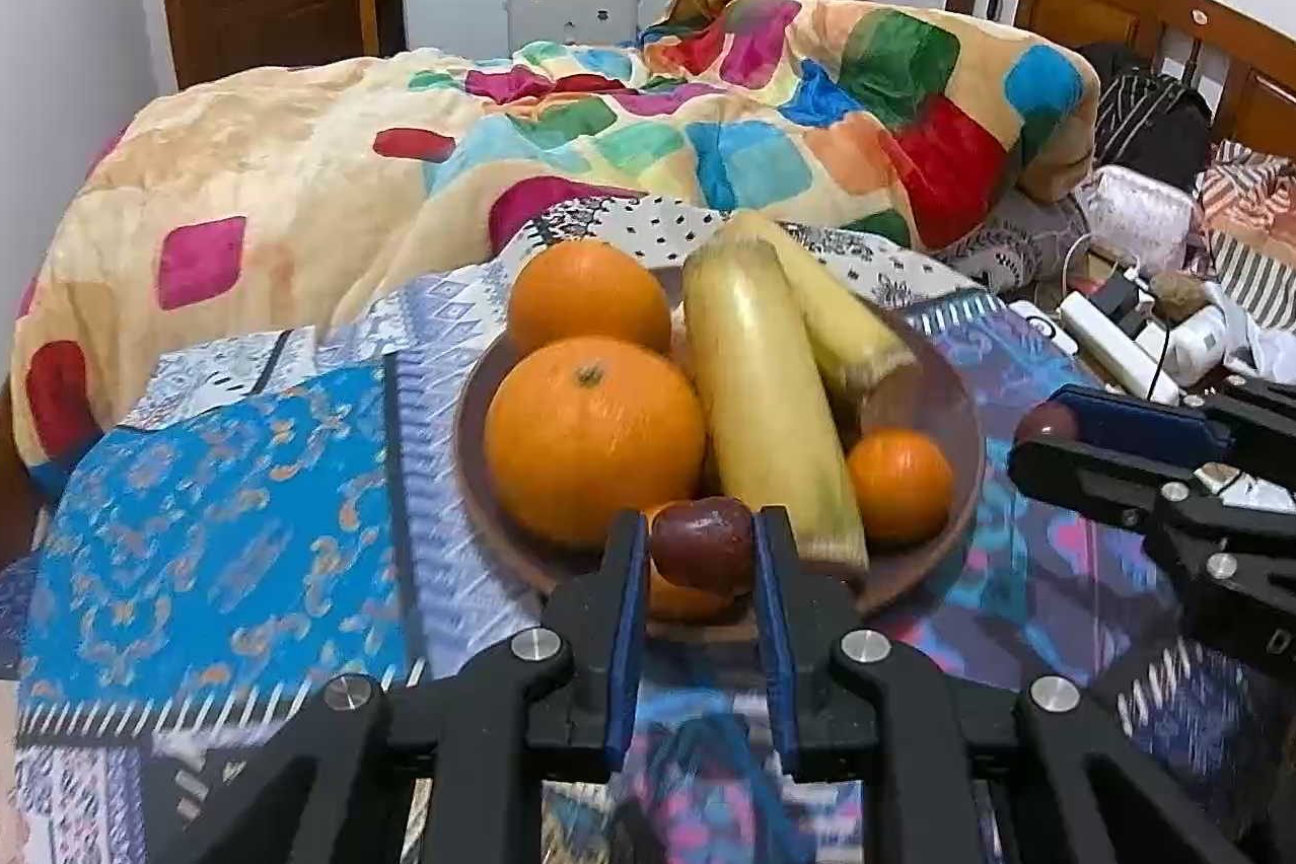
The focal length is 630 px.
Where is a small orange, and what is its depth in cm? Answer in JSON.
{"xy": [575, 289], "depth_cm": 21.2}
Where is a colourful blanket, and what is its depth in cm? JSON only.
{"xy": [265, 198], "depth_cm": 43.2}
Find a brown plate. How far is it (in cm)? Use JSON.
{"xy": [946, 413], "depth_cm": 22.9}
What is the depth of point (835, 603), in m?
0.090
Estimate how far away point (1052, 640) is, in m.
0.170
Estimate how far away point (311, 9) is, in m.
1.752
